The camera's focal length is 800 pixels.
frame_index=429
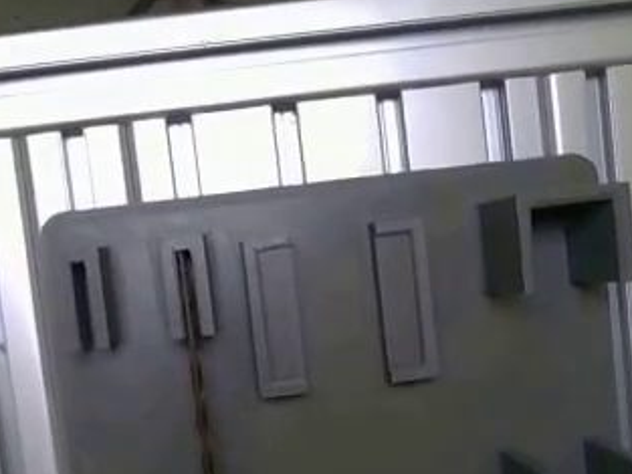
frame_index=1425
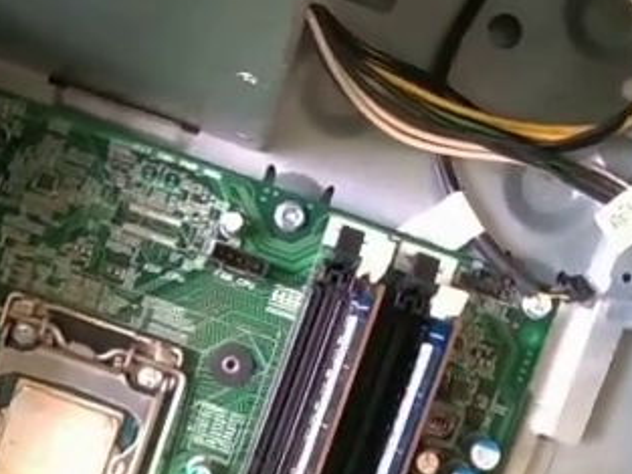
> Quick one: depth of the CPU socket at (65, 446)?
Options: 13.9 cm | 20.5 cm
20.5 cm
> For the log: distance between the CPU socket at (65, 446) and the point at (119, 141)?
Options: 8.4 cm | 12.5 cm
8.4 cm
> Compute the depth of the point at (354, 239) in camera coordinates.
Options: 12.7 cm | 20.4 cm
20.4 cm
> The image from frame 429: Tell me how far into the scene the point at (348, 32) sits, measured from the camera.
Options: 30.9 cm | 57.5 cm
30.9 cm
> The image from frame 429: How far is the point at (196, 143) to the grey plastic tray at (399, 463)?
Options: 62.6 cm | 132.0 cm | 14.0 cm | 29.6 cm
14.0 cm
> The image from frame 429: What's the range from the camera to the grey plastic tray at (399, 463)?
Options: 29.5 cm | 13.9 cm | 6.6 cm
29.5 cm
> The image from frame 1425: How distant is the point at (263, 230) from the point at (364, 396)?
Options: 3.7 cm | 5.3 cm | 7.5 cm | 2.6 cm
5.3 cm
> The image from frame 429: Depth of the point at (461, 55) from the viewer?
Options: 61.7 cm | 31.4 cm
31.4 cm
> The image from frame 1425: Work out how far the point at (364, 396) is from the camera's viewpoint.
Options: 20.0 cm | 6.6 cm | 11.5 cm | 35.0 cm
20.0 cm
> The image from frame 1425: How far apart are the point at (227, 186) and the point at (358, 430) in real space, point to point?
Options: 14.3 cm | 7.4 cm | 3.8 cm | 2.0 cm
7.4 cm
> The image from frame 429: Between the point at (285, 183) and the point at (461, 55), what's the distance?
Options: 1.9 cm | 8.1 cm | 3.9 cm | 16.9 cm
8.1 cm
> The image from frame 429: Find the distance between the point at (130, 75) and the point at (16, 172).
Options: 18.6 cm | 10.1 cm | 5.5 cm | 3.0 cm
5.5 cm
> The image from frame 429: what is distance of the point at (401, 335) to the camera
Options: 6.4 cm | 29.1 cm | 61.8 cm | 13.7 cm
29.1 cm
